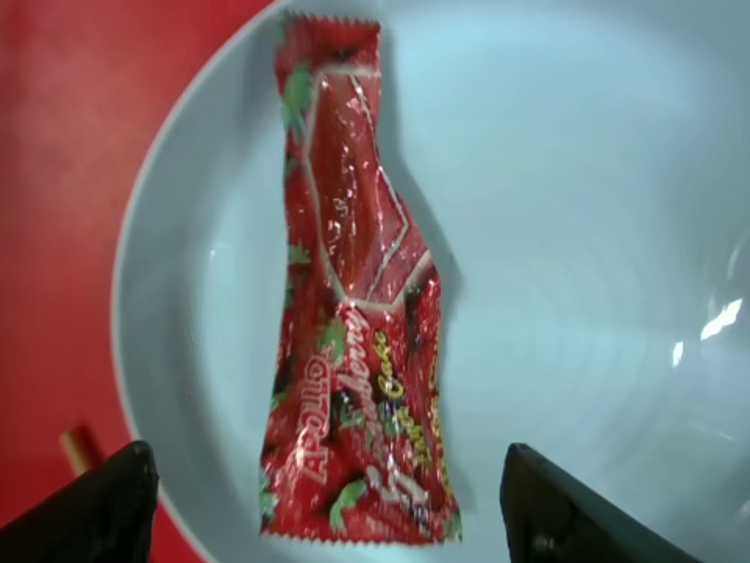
Question: The wrapper is the target. How far do I shift sideways and vertically to align in cm?
Answer: right 0.7 cm / down 3.6 cm

Question: how much left or right till im lined up with the plate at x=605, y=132
Report lengths in cm.
Answer: right 6.7 cm

Question: Along the direction of approach, how far does the plate lie ahead of the tips in cm?
Answer: 5.5 cm

Question: how far till the fingertips are even with the wrapper
Report lengths in cm.
Answer: 2.9 cm

